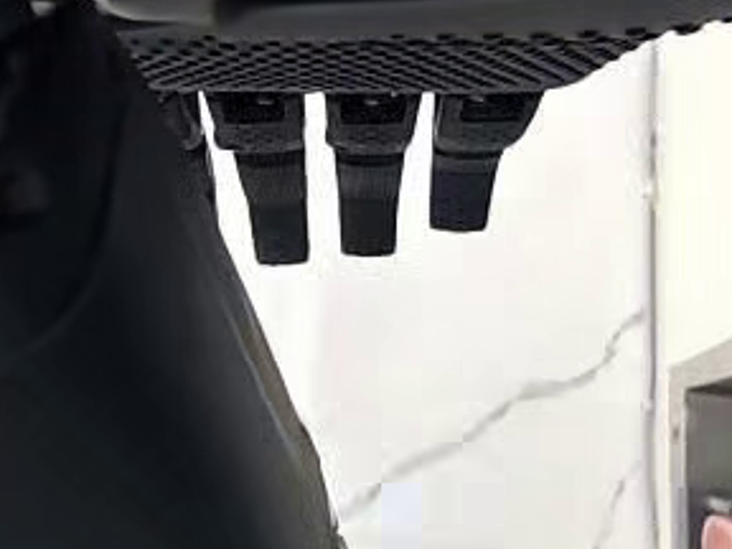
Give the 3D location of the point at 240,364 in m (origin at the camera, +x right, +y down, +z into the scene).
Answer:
(-0.011, 0.008, 0.070)

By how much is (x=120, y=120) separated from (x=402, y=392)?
22.28 inches

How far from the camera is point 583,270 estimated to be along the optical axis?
604 millimetres

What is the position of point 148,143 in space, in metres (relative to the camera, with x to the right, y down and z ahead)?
(-0.018, -0.011, 0.061)

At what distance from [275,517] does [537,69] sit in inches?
2.42

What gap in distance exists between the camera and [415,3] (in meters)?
0.063

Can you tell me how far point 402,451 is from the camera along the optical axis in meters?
0.608

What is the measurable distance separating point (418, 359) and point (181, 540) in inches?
21.77

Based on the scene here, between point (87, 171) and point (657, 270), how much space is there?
586 millimetres

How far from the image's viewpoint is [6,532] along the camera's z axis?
0.056 m

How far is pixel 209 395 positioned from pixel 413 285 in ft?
1.824

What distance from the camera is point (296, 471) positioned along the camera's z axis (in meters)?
0.081

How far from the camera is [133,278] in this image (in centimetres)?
5.7

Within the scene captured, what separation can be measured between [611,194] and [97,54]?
58.6 cm

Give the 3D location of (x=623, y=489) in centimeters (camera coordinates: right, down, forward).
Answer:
(18.6, 15.3, 58.8)

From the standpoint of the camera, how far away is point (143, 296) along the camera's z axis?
0.058 meters

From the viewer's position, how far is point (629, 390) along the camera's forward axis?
1.944 feet

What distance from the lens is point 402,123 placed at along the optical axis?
0.153 metres
